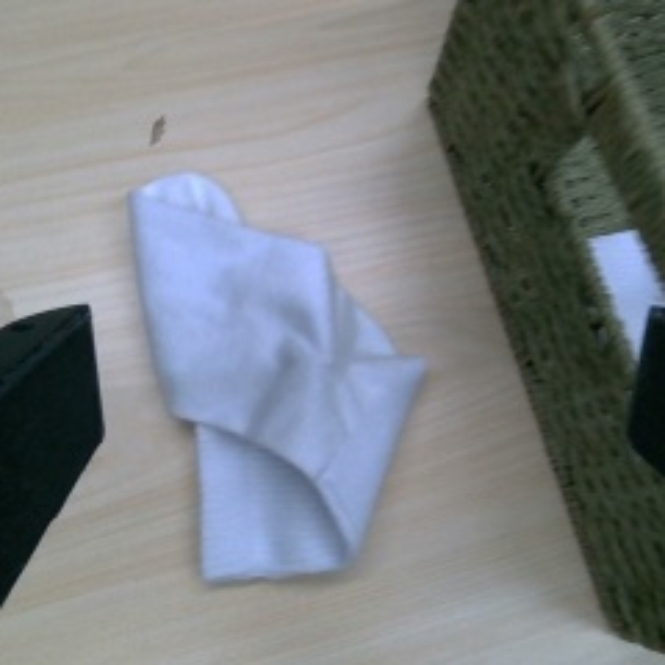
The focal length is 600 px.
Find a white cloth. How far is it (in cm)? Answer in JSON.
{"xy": [289, 380], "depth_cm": 24.4}
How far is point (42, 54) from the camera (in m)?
0.291
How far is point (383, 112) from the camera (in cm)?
29.5
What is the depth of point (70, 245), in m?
0.265
